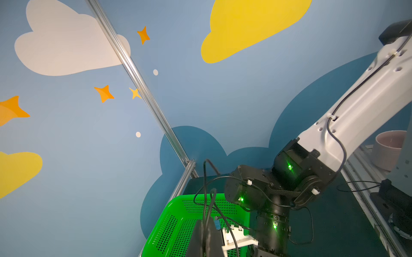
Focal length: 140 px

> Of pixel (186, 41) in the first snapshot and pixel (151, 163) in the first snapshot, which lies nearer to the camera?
pixel (186, 41) in the first snapshot
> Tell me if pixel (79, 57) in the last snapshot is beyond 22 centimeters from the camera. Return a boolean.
true
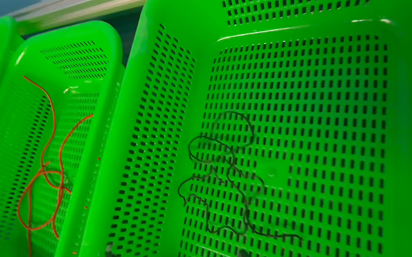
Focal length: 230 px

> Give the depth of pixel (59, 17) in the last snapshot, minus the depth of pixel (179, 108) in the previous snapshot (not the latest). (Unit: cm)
-34.6 centimeters
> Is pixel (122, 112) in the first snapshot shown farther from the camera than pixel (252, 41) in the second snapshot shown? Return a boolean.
true
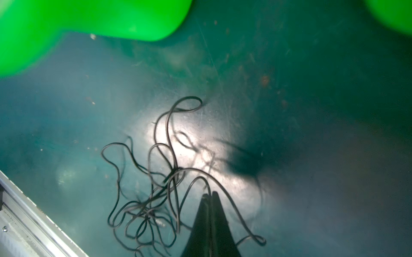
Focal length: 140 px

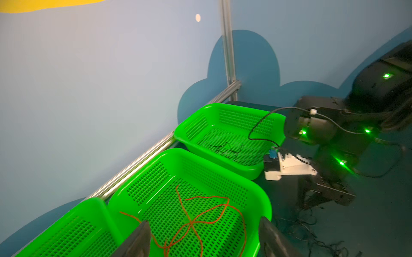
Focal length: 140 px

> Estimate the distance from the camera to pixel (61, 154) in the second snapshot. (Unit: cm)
34.6 centimeters
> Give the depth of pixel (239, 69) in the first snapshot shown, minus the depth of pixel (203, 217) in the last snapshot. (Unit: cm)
17.8 centimeters
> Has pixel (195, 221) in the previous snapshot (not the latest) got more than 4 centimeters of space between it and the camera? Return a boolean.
true
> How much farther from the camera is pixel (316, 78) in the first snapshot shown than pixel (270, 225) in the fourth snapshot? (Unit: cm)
43.4 centimeters
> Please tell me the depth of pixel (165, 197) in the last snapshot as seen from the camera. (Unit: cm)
45.8 centimeters
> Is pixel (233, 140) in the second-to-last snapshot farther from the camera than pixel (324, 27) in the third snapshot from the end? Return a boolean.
false
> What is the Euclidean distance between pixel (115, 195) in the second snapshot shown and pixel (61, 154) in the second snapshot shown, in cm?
22.2 centimeters
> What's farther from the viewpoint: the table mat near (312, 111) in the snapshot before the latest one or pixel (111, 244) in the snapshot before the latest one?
pixel (111, 244) in the snapshot before the latest one
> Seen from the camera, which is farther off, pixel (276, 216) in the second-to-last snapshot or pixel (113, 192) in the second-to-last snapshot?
pixel (113, 192) in the second-to-last snapshot
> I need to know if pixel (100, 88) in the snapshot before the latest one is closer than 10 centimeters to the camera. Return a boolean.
false
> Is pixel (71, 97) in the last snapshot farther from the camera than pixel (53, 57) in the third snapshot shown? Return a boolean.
true
